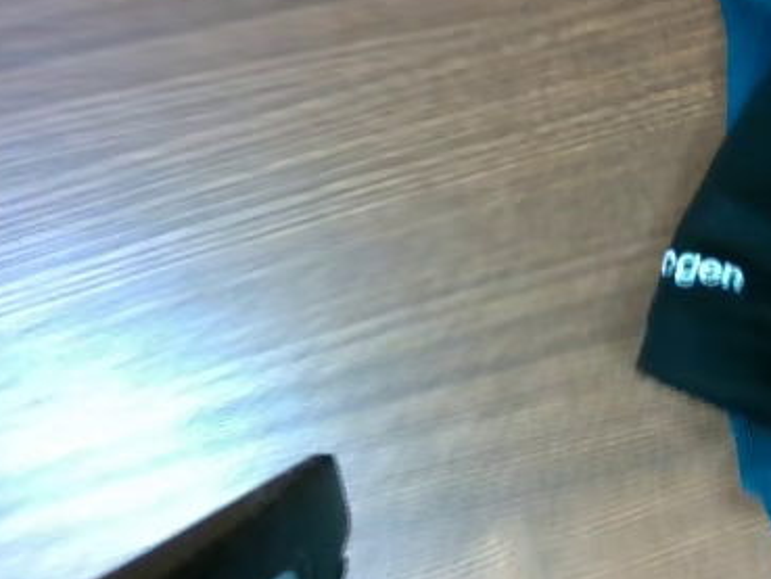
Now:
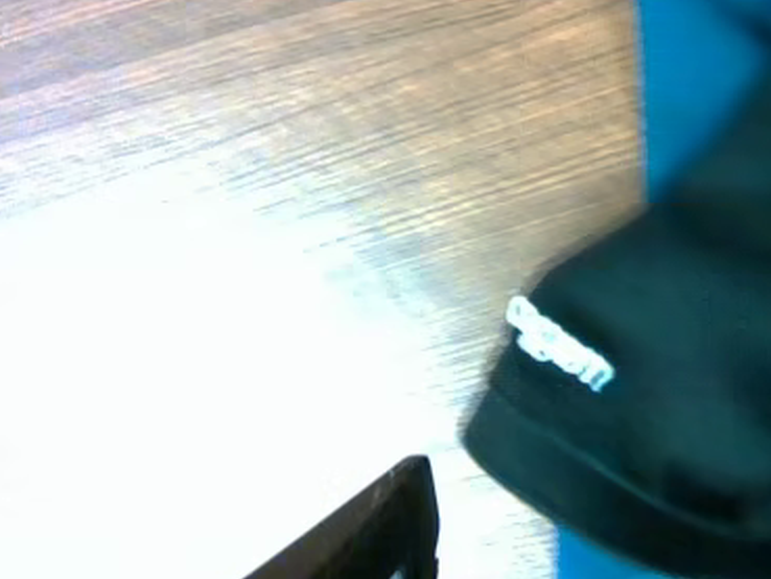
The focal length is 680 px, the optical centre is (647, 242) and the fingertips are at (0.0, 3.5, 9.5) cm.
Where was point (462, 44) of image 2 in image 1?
[506, 32]
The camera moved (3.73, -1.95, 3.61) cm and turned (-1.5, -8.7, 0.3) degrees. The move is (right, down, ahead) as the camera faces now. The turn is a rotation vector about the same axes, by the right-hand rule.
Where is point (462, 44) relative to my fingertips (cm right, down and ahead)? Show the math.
In image 1: (506, 32)
Lens distortion: small
Corrected for the turn = (506, 32) rotated by (1.5, 8.7, -0.3) degrees = (609, 17)
Disparity in x = 609 - 462 = 147 px
Pixels from centre = 609 - 647 = -38 px
Depth = (focal length * move right - pixels from centre * move ahead) / disparity = (680 * 3.73 - (-38) * 3.61) / 147 = (2536.4 - (-137.18)) / 147 = 2673.58 / 147 = 18.2 cm
Right of the camera = (x - centre x) * depth / focal length = (462 - 647) * 18.2 / 680 = -5.0 cm
Down from the camera = (y - centre y) * depth / focal length = (44 - 242) * 18.2 / 680 = -5.3 cm
From the fingertips = (right, down, depth) - fingertips = (-5.0, -5.3, 18.2) - (0.0, 3.5, 9.5) = (-5.0, -8.8, 8.7) cm
Between the fingers? no
